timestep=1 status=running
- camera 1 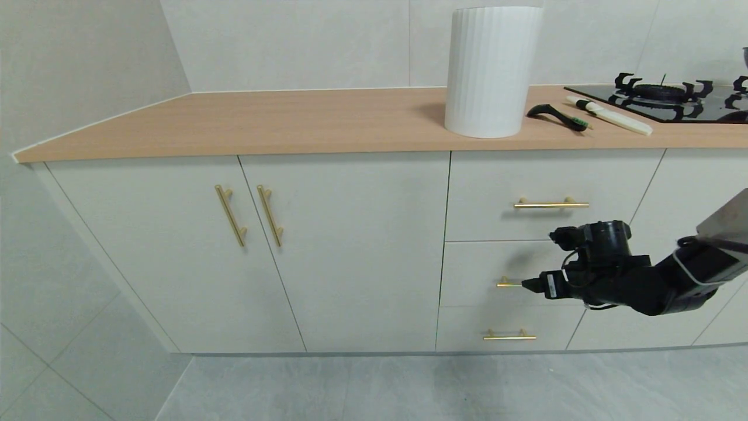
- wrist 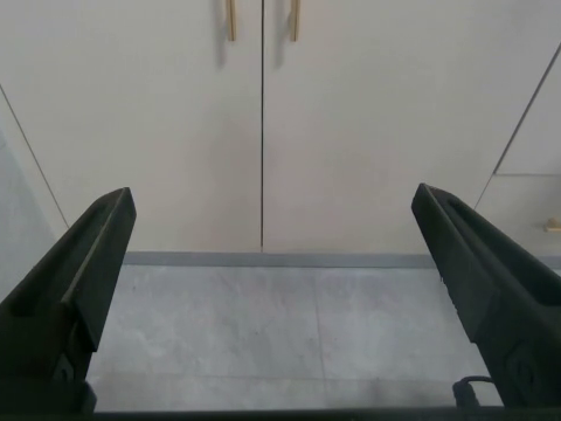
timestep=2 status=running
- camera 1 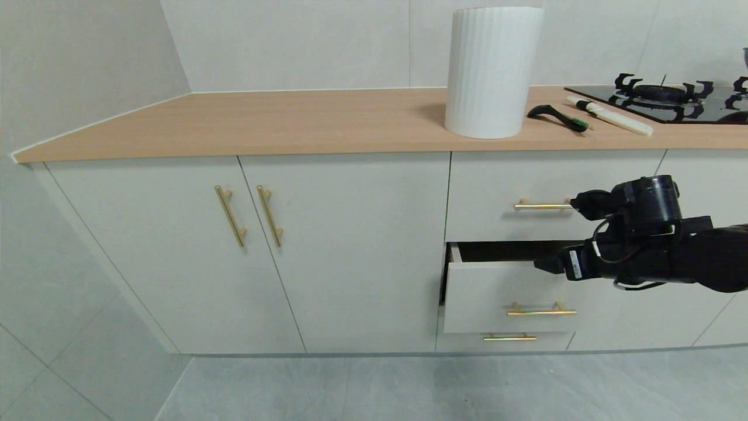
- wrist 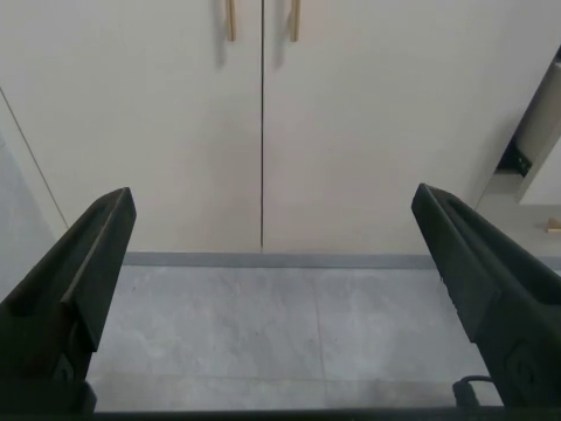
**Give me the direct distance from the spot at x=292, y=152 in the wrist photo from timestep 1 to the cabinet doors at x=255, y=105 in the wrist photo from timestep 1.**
106 mm or so.

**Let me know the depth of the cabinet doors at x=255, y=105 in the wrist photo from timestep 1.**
Approximately 584 mm.

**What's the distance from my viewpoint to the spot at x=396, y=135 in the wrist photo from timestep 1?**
Maybe 630 mm.

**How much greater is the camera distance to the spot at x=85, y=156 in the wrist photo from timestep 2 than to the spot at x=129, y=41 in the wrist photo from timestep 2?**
Something like 120 mm.

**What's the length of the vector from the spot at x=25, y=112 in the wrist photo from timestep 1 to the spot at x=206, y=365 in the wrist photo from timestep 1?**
Approximately 555 mm.

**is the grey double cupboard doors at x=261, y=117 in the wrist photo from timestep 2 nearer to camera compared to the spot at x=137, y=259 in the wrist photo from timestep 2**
yes

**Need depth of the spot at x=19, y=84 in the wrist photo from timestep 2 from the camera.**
539 mm.

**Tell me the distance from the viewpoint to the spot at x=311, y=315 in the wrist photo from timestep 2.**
The depth is 829 mm.

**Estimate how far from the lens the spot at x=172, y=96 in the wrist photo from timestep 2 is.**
Looks like 565 mm.

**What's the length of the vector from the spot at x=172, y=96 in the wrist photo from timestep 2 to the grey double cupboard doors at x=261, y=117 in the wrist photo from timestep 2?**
About 140 mm.

